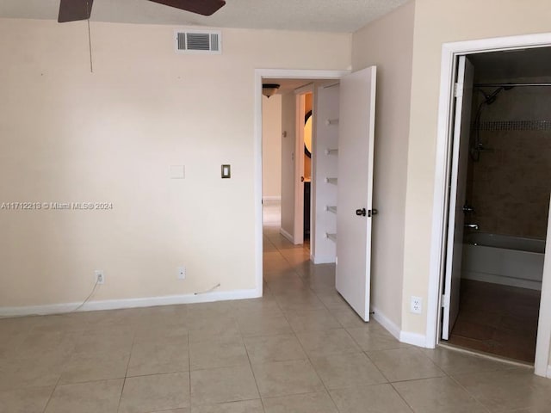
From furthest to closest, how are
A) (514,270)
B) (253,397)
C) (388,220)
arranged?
(514,270), (388,220), (253,397)

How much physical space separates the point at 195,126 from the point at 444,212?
6.95ft

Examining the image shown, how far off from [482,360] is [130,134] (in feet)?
10.3

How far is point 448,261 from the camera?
3.01 meters

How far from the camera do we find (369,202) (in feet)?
10.8

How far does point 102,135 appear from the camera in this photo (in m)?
3.52

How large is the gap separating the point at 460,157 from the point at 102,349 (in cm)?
285

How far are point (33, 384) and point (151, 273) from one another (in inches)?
52.9

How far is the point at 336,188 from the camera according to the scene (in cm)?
506

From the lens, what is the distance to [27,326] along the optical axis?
11.0 feet

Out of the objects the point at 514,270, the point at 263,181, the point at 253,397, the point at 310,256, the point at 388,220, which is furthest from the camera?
the point at 263,181

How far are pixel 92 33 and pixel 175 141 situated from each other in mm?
1043

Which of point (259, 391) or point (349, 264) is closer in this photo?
point (259, 391)

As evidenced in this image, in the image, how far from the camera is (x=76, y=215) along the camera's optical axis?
3.57 m

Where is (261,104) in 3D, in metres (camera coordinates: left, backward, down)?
(0.13, -3.79, -0.91)

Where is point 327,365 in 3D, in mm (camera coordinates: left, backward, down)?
(-340, -2789, 1038)

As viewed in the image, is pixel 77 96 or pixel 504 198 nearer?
pixel 77 96

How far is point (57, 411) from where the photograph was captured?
2.31 metres

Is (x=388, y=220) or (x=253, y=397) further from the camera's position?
(x=388, y=220)

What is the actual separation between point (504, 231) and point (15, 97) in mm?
5132

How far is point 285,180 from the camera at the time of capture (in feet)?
20.8

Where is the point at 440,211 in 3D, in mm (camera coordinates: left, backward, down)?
(-1110, -2873, 32)

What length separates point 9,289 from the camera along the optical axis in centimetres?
354
